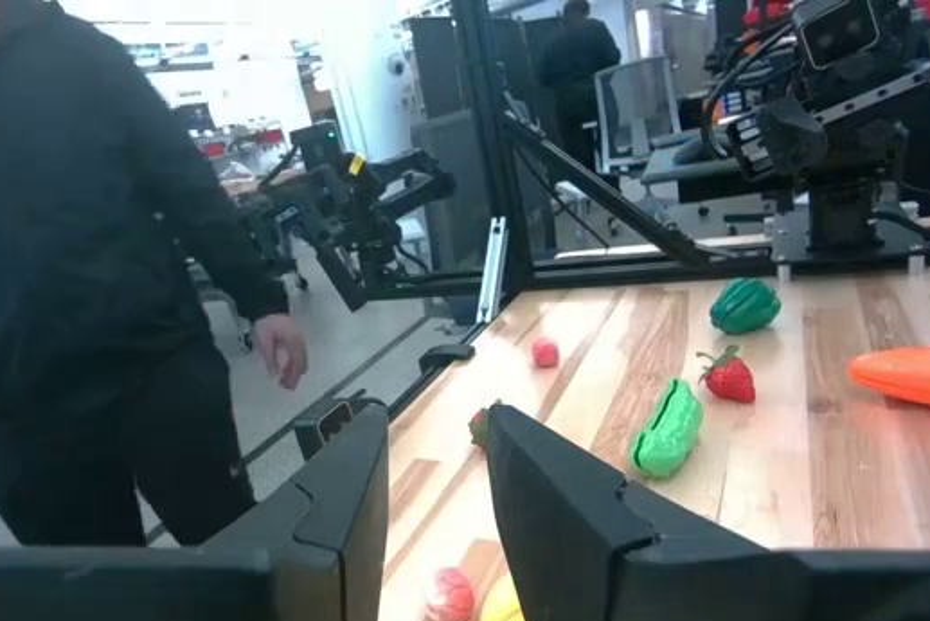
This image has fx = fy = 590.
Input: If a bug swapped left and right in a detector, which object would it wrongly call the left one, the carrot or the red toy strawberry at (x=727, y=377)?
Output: the carrot
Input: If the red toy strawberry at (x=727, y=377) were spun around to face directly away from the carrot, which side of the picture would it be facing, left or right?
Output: left
